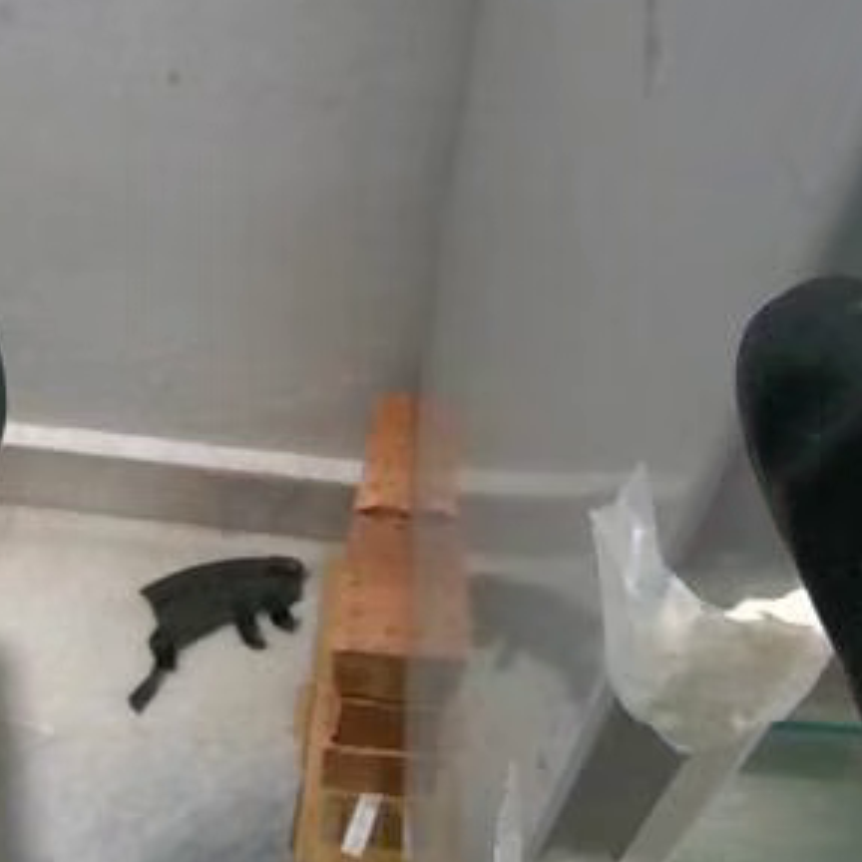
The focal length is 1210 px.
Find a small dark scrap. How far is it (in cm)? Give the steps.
Position in the image: (211, 597)
Endpoints: (150, 645), (304, 566)
Apparent span = sqrt((304 - 150)^2 + (645 - 566)^2) = 173 px
Physical span ≈ 12.8 cm
Distance = focal length * physical span / apparent span = 1210 * 12.8 / 173 = 89.5 cm
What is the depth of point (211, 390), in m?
0.867
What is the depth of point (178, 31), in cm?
65.8
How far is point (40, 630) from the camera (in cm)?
88.6
